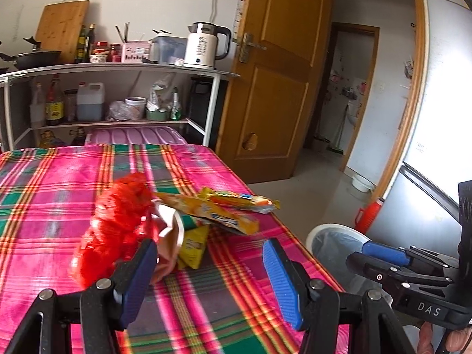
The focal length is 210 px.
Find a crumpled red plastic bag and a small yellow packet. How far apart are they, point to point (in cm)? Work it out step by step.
Crumpled red plastic bag: at (113, 229), depth: about 17.7 cm
Small yellow packet: at (193, 248), depth: about 21.3 cm
Difference across the image: about 7.6 cm
Depth difference = 21.3 - 17.7 = 3.6 cm
Total distance = sqrt(difference across the image^2 + depth difference^2) = sqrt(7.6^2 + 3.6^2) = 8.4 cm
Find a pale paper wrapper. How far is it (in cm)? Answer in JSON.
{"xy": [171, 236], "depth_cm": 18.3}
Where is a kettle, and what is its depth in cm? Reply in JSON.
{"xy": [204, 44], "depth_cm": 78.6}
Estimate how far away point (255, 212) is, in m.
0.327
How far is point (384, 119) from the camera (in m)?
1.625
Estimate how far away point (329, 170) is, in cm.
222.2
